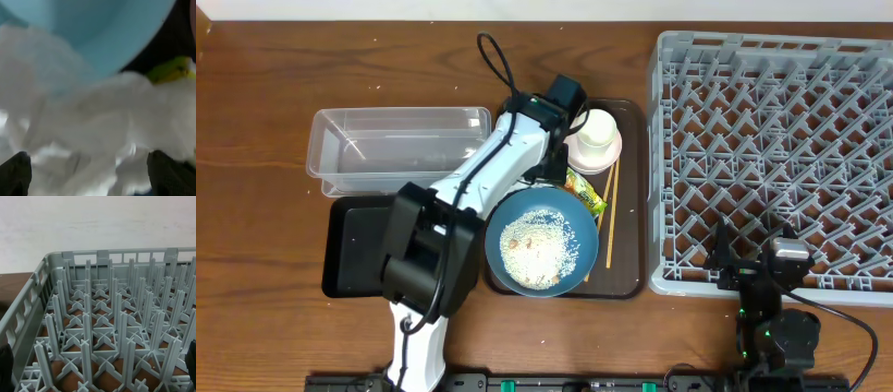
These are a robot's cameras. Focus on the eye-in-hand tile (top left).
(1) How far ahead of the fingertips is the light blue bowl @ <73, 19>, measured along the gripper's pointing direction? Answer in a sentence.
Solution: In the gripper's forward direction, the gap from the tips to the light blue bowl @ <73, 19> measures 5.7 centimetres.
